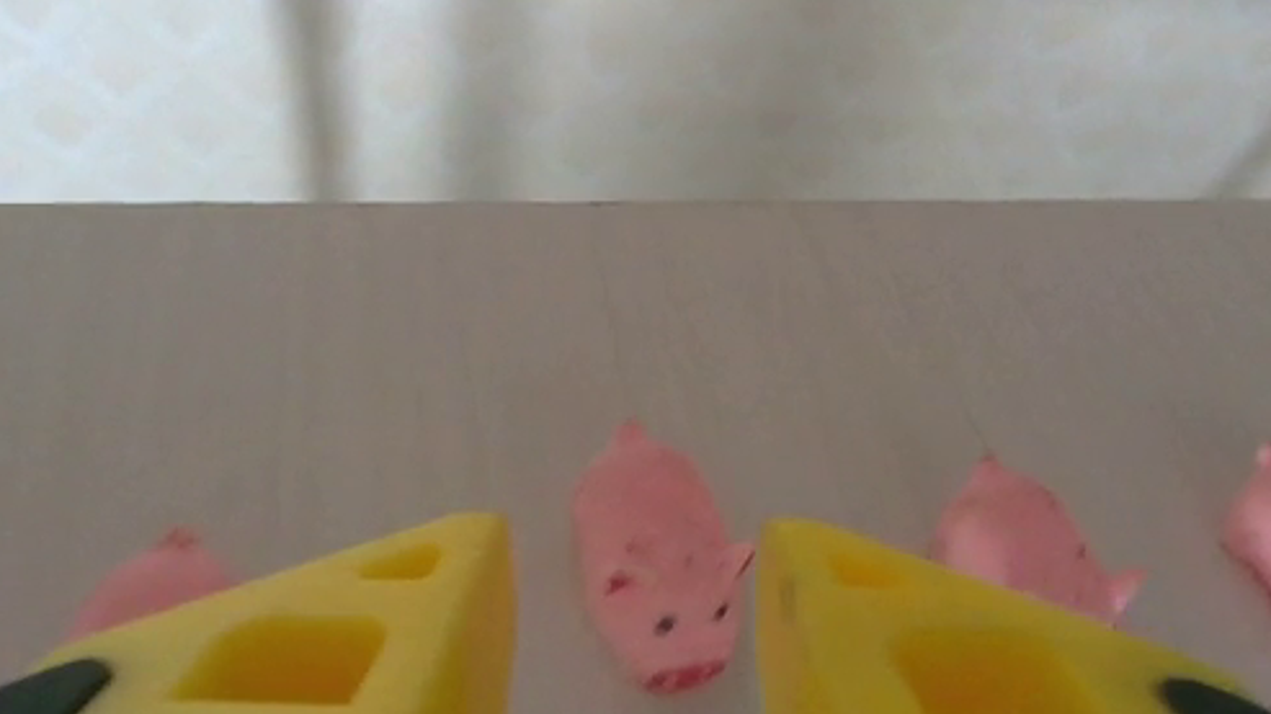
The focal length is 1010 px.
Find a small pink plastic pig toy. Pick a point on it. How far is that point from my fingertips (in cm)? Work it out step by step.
Where the fingertips would meet: pixel (638, 570), depth ≈ 9.5 cm
Small pink plastic pig toy: pixel (663, 568), depth ≈ 18.5 cm
Ahead = object depth - fingertip depth = 18.5 - 9.5 = 9.0 cm
Right of the fingertips ≈ 0.6 cm
Down from the fingertips ≈ 2.8 cm
Total distance = √(ahead² + right² + down²) = √(9.0² + 0.6² + 2.8²) = 9.4 cm
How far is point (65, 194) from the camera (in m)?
0.510
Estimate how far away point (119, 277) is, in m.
0.238
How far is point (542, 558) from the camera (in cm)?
21.0
